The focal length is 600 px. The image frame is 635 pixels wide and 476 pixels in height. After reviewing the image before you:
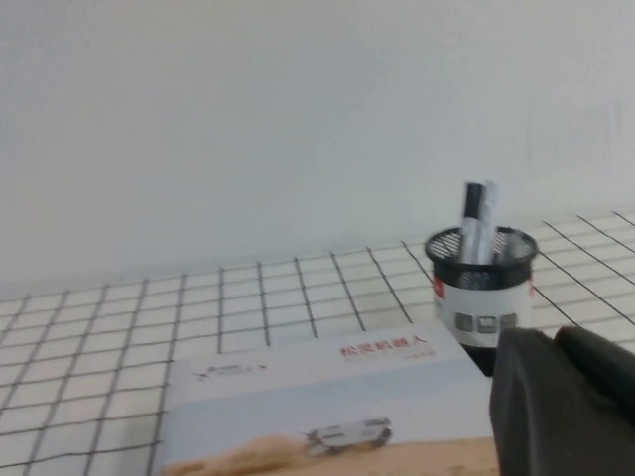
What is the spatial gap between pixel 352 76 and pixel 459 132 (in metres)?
0.155

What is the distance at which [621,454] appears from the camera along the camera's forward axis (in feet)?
0.222

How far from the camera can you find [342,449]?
34.9cm

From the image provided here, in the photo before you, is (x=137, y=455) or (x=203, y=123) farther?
(x=203, y=123)

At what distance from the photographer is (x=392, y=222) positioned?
0.795 m

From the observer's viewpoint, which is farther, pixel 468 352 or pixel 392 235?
pixel 392 235

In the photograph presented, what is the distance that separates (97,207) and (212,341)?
0.250 metres

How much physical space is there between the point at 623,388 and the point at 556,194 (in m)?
0.774

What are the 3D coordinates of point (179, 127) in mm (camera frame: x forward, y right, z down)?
(711, -156, -140)

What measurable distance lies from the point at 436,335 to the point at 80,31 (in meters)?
0.501

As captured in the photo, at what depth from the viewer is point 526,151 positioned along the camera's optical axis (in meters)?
0.776

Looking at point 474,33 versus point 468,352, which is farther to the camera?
point 474,33

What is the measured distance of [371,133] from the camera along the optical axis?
0.742 meters

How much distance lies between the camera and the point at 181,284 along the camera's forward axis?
0.751 m

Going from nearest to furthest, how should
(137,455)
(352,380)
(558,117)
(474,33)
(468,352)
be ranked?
(352,380) → (137,455) → (468,352) → (474,33) → (558,117)

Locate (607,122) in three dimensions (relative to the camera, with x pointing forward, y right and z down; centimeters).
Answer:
(77.3, 37.8, -15.8)

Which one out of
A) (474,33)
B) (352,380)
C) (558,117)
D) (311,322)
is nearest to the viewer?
(352,380)

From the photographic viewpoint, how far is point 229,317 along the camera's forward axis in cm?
65.5

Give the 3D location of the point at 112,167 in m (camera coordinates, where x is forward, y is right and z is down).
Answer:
(0.720, -0.237, -0.095)

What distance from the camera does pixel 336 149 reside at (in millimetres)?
745

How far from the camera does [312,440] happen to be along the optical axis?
35.9cm

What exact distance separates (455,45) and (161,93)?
13.69 inches

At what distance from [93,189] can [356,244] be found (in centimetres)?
33.7
